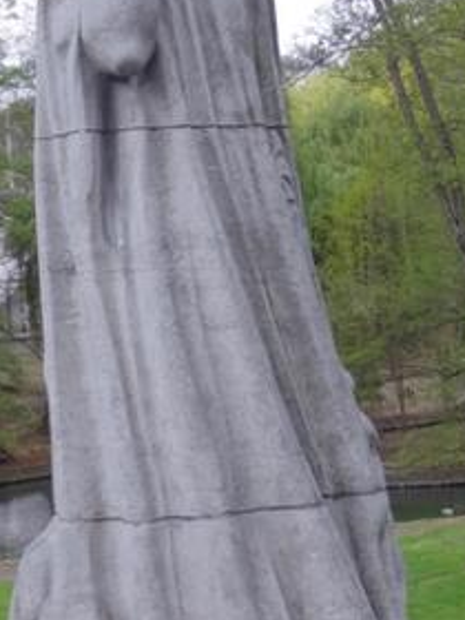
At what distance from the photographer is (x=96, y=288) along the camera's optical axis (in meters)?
5.96

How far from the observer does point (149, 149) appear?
597cm

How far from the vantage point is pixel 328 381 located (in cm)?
609

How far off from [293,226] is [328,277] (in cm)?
3025

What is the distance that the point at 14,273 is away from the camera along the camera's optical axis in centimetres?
4222

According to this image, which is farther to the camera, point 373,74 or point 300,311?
point 373,74

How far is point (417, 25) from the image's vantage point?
3373 centimetres

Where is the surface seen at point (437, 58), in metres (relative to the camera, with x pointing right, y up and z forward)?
(3.86, 4.74, 34.90)

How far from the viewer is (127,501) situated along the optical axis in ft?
19.0

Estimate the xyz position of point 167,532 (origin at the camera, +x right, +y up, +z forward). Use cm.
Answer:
(-20, -69, 577)

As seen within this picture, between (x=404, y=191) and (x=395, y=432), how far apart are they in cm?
518

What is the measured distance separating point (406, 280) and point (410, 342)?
1198mm

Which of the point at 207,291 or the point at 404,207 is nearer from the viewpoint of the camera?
the point at 207,291

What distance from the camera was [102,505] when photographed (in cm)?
587

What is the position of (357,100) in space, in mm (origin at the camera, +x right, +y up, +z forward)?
(3161, 5283, 46773)

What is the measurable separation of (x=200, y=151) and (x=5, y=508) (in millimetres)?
28017

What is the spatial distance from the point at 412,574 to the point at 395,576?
9.37m

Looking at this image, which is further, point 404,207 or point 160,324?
point 404,207

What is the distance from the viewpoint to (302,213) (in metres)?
6.26

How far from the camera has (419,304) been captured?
34541mm

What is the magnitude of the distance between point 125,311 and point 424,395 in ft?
104
